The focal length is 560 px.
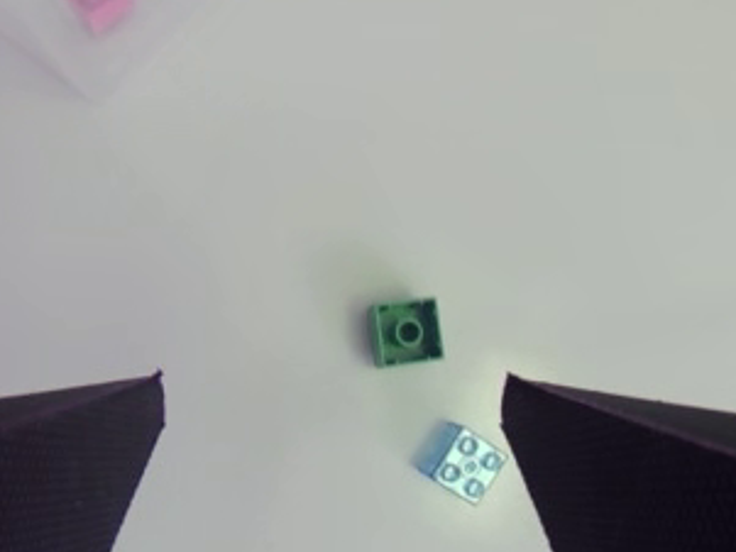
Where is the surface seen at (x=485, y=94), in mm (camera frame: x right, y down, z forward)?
(73, -111, 324)

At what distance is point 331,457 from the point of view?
275mm

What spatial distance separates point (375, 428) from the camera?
0.28m

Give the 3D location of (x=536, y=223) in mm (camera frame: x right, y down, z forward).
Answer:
(99, -30, 315)

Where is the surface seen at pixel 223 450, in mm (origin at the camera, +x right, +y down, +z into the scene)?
(-72, 89, 266)

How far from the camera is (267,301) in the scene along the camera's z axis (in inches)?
11.11

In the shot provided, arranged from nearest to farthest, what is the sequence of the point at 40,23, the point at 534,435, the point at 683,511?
the point at 683,511 → the point at 534,435 → the point at 40,23

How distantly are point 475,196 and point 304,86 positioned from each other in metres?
0.12

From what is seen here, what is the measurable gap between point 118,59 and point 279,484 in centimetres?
25.6

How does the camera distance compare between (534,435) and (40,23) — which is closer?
(534,435)

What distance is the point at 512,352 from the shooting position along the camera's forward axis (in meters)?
0.30

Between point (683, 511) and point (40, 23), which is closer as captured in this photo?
point (683, 511)

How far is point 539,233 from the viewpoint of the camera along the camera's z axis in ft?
1.03

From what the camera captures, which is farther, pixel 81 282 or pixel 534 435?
pixel 81 282

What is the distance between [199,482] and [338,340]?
4.08 inches

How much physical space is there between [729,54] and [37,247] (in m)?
0.54

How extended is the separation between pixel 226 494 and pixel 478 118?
25.4 cm

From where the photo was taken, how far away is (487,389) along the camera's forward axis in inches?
11.59

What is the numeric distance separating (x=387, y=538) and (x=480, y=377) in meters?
0.10

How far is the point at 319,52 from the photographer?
0.31m

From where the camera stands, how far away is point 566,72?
33.8 centimetres

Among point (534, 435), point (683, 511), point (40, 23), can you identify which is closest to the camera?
point (683, 511)

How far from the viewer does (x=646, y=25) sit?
1.189 feet
